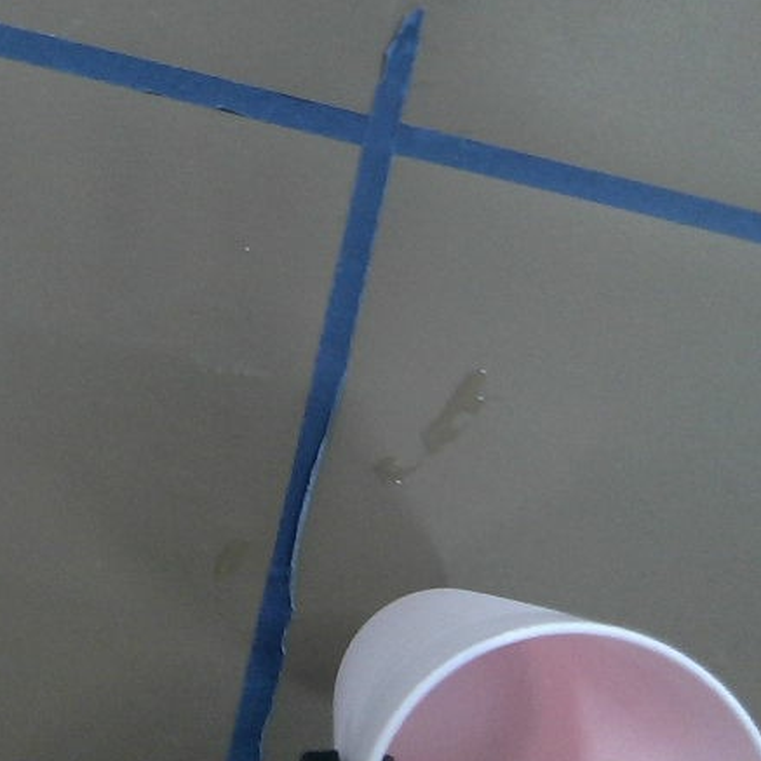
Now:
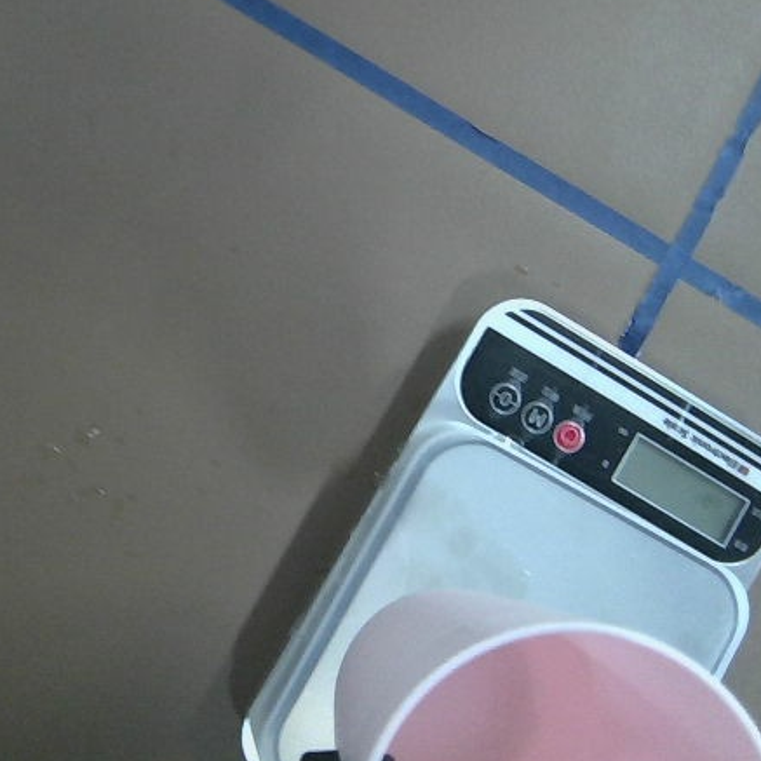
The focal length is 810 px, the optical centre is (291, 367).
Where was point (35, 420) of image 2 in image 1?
out of view
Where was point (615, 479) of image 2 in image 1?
out of view
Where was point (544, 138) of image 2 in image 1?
out of view
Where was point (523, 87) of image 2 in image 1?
out of view
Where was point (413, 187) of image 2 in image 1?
out of view
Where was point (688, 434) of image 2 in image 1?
out of view
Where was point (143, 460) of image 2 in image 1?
out of view
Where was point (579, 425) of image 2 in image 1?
out of view
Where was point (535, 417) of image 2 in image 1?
out of view
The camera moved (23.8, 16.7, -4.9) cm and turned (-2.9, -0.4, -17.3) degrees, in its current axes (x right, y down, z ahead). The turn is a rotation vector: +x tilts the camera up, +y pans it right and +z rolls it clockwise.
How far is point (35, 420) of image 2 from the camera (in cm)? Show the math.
Match in image 1: out of view, so can't triangulate
Estimated depth ≈ 30.9 cm
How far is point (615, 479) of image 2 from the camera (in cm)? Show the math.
Match in image 1: out of view, so can't triangulate
Estimated depth ≈ 31.1 cm
